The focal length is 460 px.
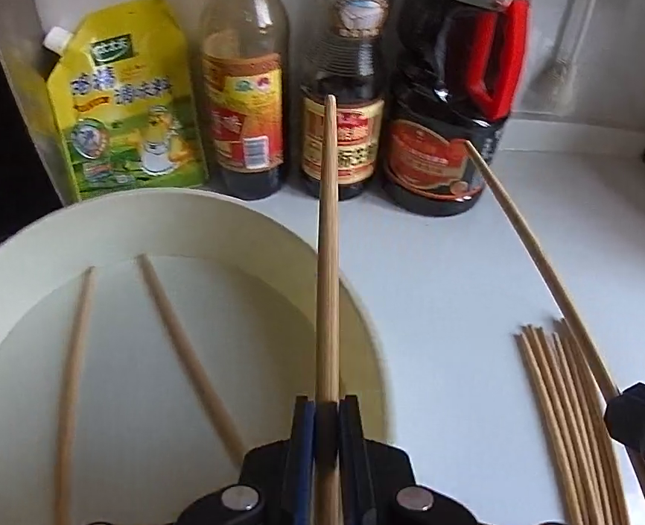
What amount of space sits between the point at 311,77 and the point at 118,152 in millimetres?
178

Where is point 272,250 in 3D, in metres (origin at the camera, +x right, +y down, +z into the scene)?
(-0.031, -0.008, 0.284)

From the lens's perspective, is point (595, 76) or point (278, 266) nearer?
point (278, 266)

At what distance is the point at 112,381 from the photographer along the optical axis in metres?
0.258

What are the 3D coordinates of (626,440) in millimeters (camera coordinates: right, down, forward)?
(108, 61, 126)

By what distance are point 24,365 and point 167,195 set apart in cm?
15.5

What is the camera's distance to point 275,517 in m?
0.074

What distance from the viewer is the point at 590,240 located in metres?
0.385

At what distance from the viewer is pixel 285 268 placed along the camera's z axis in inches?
11.25

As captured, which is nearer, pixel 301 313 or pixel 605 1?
pixel 301 313

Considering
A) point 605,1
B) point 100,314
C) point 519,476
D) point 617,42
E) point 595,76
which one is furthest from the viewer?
point 595,76

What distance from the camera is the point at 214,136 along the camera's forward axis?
13.81 inches

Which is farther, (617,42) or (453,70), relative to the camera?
(617,42)

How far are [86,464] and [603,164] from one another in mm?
587

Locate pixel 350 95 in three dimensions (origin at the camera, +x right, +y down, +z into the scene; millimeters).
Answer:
(20, -122, 320)

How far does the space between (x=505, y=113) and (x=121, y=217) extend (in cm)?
28.9

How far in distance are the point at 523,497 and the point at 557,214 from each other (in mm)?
275

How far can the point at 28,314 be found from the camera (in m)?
0.284

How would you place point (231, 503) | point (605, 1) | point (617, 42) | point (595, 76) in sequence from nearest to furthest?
1. point (231, 503)
2. point (605, 1)
3. point (617, 42)
4. point (595, 76)

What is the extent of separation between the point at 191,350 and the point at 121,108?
0.718 ft

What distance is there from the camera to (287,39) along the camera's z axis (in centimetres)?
30.1

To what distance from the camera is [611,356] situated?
30.8cm

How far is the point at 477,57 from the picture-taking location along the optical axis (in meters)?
0.291
